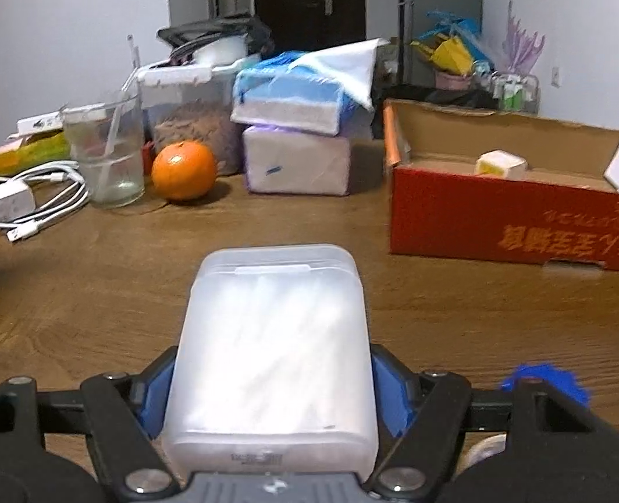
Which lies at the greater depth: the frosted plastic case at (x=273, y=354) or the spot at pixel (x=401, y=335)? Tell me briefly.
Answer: That would be the spot at pixel (x=401, y=335).
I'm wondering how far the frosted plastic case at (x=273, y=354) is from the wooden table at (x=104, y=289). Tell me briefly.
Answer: I'd say 21.8 cm.
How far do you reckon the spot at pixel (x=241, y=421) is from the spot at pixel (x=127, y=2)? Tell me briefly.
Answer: Straight line: 277.0 cm.
